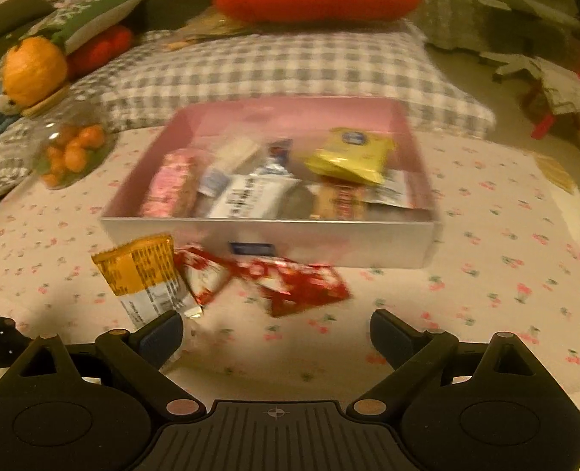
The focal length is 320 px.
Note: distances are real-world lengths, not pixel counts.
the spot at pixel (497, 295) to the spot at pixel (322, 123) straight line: 0.26 meters
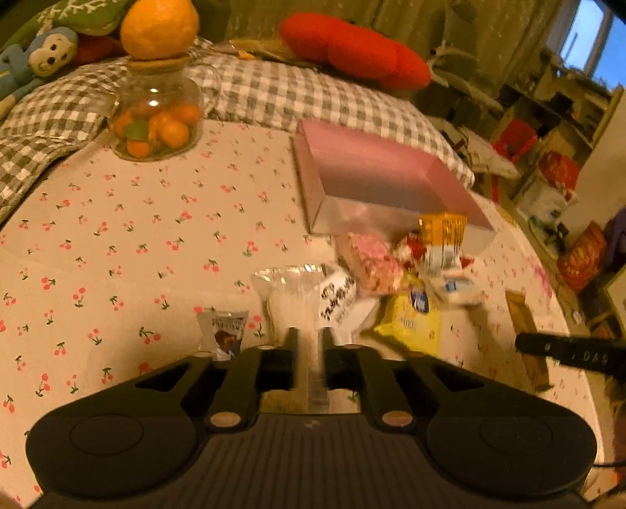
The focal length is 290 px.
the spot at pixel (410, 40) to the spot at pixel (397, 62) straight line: 1.64 meters
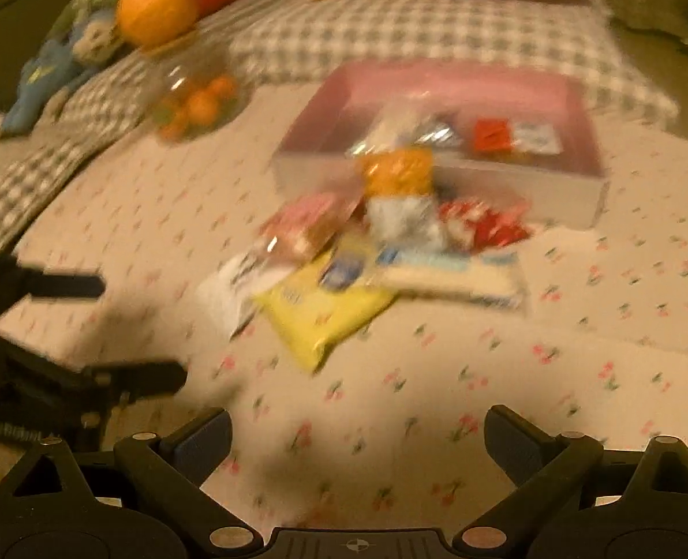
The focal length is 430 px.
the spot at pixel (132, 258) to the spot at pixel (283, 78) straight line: 0.32 meters
